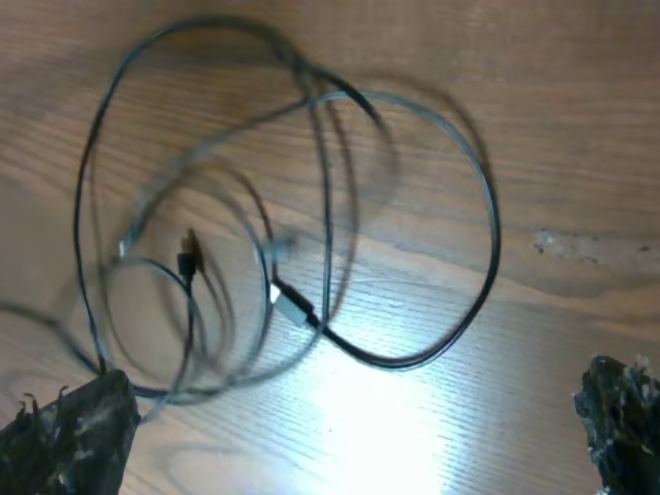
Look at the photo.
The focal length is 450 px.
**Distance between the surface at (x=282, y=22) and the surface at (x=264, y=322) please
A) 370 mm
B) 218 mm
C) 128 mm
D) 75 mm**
B

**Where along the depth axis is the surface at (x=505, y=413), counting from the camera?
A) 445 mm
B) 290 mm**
B

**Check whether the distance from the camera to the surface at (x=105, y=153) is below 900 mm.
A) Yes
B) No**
A

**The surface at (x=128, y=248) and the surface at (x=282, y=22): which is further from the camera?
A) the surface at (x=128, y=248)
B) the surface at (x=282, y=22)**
A

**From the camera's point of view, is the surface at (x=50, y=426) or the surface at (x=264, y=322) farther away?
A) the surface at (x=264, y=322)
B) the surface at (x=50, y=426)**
A

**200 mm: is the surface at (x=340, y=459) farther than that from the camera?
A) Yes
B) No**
A

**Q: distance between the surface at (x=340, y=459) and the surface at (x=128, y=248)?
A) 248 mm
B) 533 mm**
A

